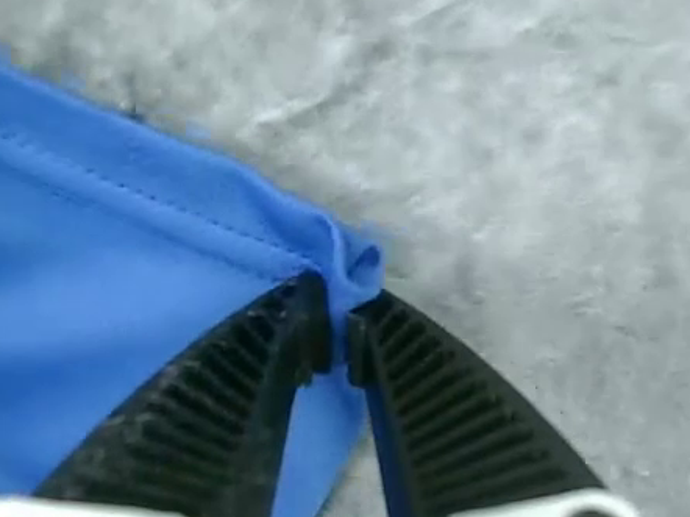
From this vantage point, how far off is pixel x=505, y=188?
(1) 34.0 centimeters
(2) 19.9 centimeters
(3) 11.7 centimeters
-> 3
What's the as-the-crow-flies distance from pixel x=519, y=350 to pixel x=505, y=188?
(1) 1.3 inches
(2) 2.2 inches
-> 1
